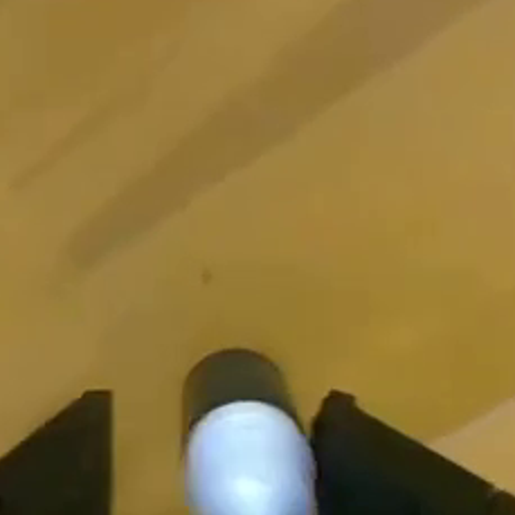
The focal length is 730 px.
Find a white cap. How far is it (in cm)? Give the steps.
Position in the image: (250, 455)
Edges: (187, 489), (313, 489)
Size in pixels = 313 − 187 = 126 px
Physical size ≈ 1.7 cm
Depth = focal length × physical size / size in pixels = 730 × 1.7 / 126 = 9.8 cm
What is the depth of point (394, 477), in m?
0.077
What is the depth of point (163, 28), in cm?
12.0
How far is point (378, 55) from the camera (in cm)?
12.0
